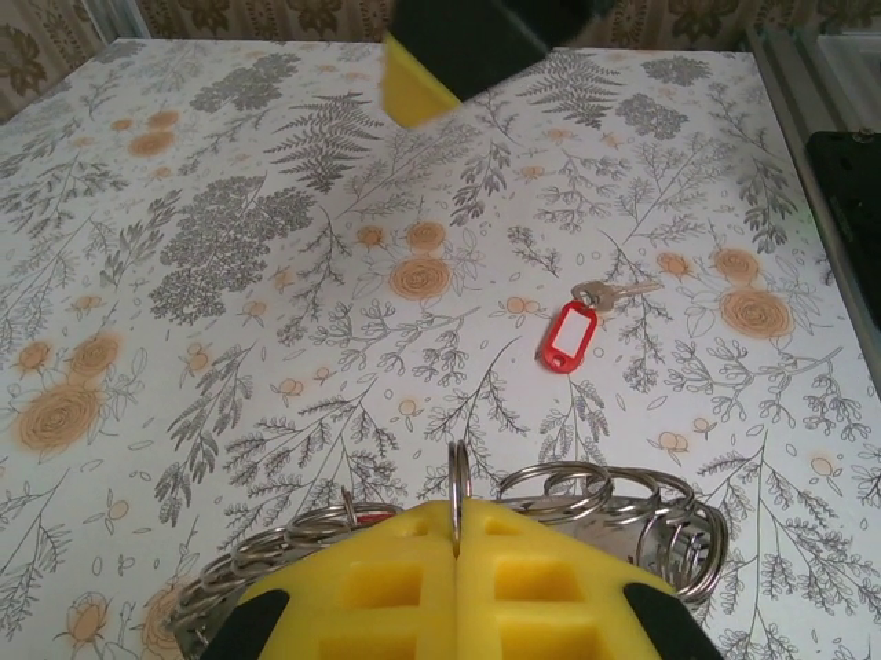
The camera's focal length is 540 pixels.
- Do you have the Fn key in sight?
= no
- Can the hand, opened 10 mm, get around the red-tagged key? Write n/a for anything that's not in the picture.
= no
